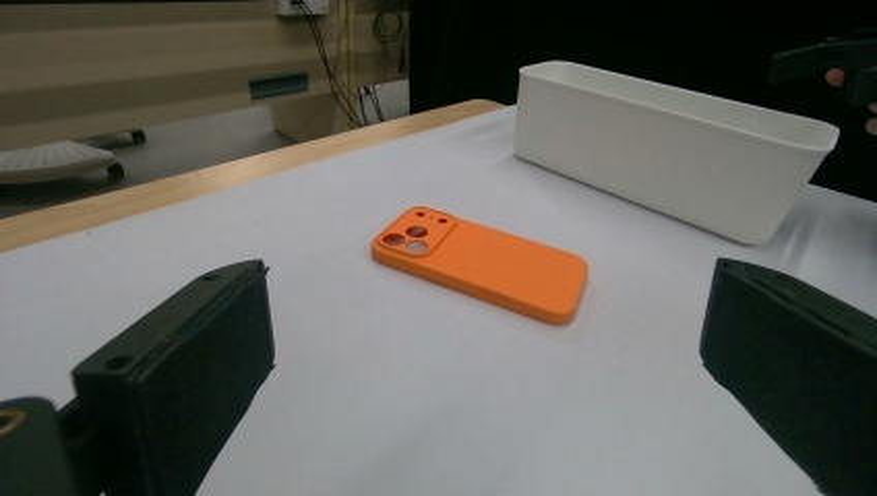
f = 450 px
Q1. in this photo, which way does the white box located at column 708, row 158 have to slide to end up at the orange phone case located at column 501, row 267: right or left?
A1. Left.

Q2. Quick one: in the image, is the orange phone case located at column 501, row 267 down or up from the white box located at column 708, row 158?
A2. Down.

